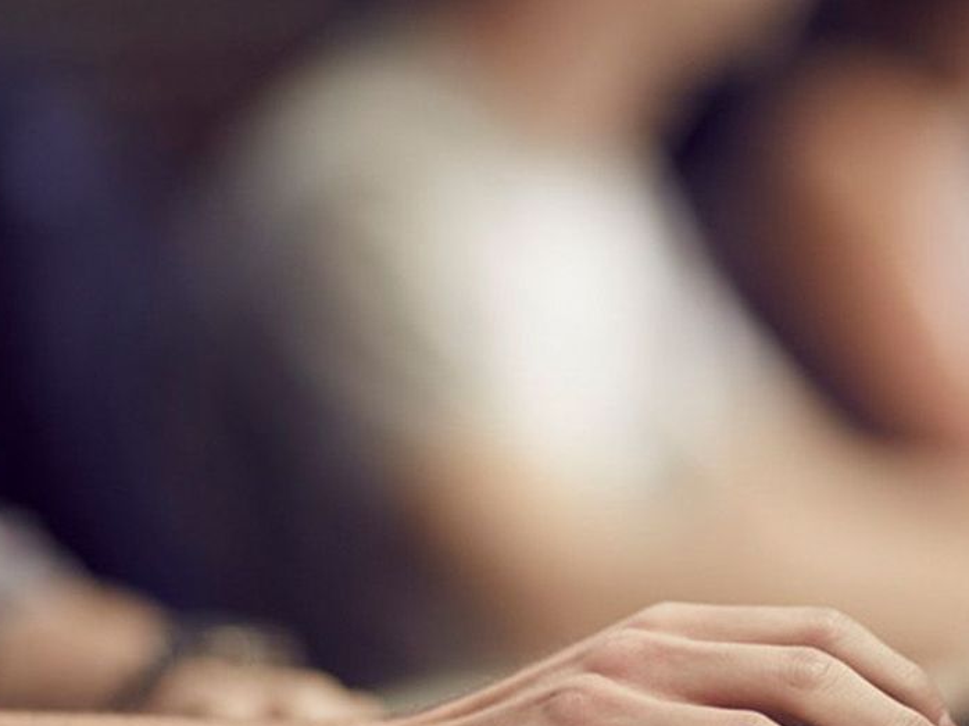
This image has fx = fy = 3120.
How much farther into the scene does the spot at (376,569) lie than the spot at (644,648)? Looks like 0.81 m.
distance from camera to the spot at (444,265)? Close to 1.55 m.
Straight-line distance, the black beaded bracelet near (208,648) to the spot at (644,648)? Roughly 0.33 m.
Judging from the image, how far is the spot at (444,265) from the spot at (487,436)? Close to 0.09 m.
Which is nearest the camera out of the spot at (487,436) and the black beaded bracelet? the black beaded bracelet
